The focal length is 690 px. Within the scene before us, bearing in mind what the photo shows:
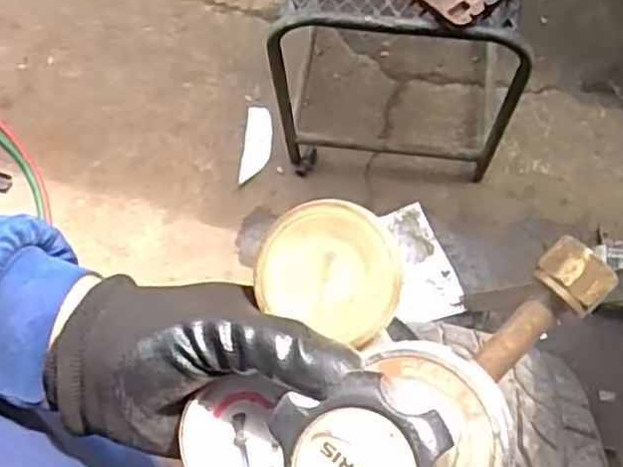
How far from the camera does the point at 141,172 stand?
1.666 m

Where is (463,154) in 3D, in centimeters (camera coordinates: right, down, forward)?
(33.2, -17.3, 151.2)

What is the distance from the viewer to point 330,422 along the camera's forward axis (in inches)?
7.97

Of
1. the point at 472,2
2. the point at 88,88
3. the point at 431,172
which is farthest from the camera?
the point at 88,88

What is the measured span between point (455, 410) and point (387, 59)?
5.187 feet

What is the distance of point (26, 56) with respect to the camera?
1795 millimetres

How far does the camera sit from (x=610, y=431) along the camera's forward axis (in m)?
1.379

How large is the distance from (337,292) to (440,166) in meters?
1.292

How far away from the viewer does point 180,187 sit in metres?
1.652

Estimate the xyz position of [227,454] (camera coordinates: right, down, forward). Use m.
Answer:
(-0.038, 0.100, 0.316)

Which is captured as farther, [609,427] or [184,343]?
[609,427]

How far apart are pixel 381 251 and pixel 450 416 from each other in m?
0.078

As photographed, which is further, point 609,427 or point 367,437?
point 609,427

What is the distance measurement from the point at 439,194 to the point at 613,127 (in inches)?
17.88

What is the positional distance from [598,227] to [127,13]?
130.2 centimetres

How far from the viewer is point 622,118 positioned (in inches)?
64.37

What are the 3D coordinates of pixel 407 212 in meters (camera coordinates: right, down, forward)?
(0.216, -0.048, 1.556)

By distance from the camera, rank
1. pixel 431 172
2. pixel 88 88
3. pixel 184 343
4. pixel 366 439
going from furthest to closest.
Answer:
pixel 88 88 > pixel 431 172 > pixel 184 343 > pixel 366 439

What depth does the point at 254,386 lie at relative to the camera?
31.9 cm

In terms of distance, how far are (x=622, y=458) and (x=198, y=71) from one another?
4.269 feet

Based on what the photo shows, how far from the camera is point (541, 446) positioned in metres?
0.687

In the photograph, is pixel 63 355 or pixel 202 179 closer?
pixel 63 355

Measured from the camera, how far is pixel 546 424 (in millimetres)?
716
